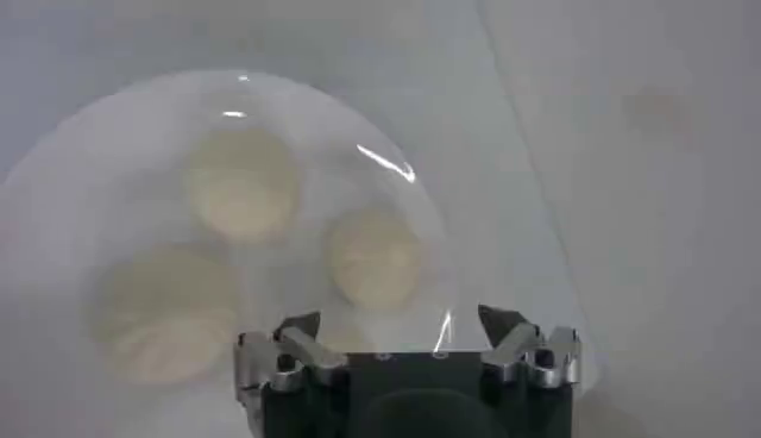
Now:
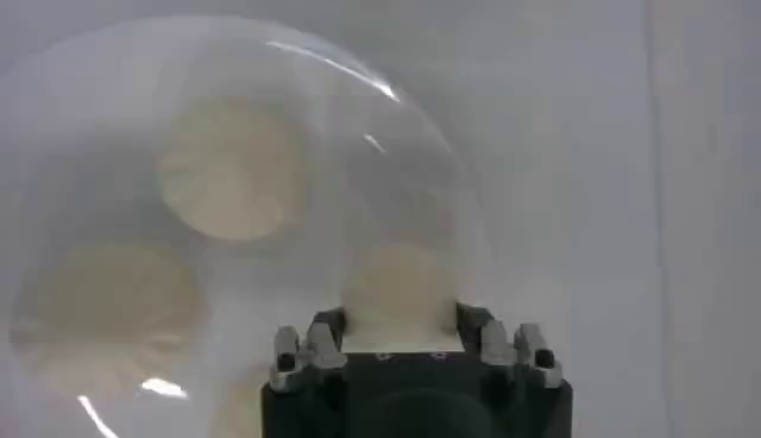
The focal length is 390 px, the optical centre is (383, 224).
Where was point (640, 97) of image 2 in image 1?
[502, 98]
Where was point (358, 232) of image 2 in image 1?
[342, 220]
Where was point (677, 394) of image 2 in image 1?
[586, 299]
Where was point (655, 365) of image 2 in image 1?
[567, 282]
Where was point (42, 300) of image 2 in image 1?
[107, 316]
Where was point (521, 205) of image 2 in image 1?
[447, 183]
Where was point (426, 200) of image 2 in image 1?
[384, 188]
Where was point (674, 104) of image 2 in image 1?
[524, 100]
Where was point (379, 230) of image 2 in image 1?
[357, 215]
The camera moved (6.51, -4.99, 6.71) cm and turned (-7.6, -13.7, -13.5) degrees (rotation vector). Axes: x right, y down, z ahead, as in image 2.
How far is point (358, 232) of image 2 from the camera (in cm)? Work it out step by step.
Same point in image 1: (342, 220)
Lens distortion: small
Corrected for the turn = (342, 220) rotated by (7.6, 13.7, 13.5) degrees = (443, 169)
Shift in x = 443 − 358 = 85 px
Pixels from centre = 443 − 383 = 60 px
Depth = (focal length × move right − pixels from centre × move ahead) / shift = (390 × 6.51 − 60 × 6.71) / 85 = (2538.9 − 402.6) / 85 = 2136.3 / 85 = 25.1 cm
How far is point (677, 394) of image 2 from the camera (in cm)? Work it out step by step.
Same point in image 1: (586, 299)
Lens distortion: small
Corrected for the turn = (586, 299) rotated by (7.6, 13.7, 13.5) degrees = (693, 318)
Shift in y = 318 − 394 = -76 px
Pixels from centre = 318 − 224 = 94 px
Depth = (focal length × move down − pixels from centre × move ahead) / shift = (390 × (-4.99) − 94 × 6.71) / (-76) = (-1946.1 − 630.74) / (-76) = -2576.84 / (-76) = 33.9 cm
